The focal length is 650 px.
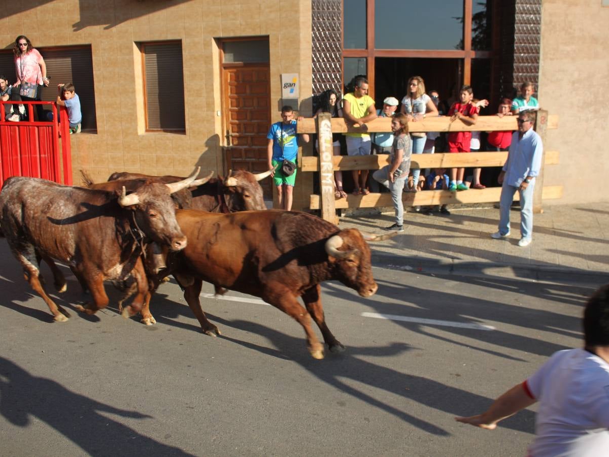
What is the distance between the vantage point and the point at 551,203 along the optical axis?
40.4ft

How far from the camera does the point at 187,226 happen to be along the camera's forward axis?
5993 mm

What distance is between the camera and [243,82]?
12.3 meters

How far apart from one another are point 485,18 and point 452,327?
313 inches

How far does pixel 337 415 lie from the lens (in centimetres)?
471

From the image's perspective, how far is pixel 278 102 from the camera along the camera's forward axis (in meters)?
11.8

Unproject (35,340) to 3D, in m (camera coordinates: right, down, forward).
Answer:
(-2.56, 1.07, 6.20)

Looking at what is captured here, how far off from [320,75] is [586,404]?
389 inches

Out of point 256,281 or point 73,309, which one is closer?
point 256,281

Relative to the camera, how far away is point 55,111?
1231 cm

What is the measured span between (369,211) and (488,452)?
778 centimetres

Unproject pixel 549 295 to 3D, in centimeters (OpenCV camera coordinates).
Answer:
(287, 78, 758)

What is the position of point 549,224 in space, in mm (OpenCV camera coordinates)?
(4078, -72, 10781)

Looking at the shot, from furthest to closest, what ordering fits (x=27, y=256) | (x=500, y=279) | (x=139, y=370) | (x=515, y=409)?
(x=500, y=279) > (x=27, y=256) > (x=139, y=370) > (x=515, y=409)

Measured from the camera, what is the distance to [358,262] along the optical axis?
5.27m

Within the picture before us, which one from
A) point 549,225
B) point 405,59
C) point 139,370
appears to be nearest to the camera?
point 139,370

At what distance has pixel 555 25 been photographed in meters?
11.7

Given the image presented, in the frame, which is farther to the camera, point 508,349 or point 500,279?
point 500,279

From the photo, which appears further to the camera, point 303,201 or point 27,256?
point 303,201

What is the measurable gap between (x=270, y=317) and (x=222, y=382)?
1.62 meters

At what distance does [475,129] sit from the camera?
1093cm

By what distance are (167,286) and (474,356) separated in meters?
3.94

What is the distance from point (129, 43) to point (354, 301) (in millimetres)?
8051
